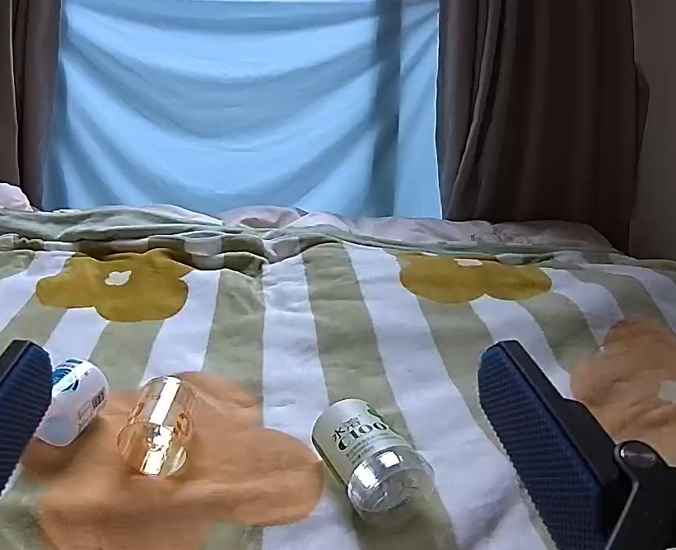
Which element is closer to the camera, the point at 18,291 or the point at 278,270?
the point at 18,291

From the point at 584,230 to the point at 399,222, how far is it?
51.1cm

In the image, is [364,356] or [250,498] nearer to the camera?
[250,498]

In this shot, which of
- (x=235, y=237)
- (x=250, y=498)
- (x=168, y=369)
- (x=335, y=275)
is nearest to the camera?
(x=250, y=498)

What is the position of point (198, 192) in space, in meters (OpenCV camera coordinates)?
(-0.361, -0.211, 1.261)

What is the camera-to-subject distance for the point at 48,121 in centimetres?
108.3

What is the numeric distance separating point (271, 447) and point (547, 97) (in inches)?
43.14

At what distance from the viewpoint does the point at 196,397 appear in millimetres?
507

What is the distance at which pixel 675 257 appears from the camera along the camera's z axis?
3.381 feet

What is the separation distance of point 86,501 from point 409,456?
24.5 cm

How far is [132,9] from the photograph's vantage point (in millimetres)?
1104

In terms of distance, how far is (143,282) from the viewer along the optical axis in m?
0.727

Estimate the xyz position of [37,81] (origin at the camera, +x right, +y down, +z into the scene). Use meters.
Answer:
(-0.736, -0.464, 1.018)

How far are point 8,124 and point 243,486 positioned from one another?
3.442 feet

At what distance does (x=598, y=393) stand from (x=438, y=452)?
21.7 cm

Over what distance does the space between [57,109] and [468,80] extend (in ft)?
3.478

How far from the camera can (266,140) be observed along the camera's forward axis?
4.202 feet

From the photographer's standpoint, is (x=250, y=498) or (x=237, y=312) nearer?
(x=250, y=498)

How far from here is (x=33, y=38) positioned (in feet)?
3.208

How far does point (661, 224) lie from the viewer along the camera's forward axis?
1.085m

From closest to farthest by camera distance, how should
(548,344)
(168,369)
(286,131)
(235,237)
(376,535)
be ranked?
1. (376,535)
2. (168,369)
3. (548,344)
4. (235,237)
5. (286,131)

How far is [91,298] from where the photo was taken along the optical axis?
66.6cm

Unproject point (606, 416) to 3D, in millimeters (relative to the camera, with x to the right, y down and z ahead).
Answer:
(294, 161, 480)
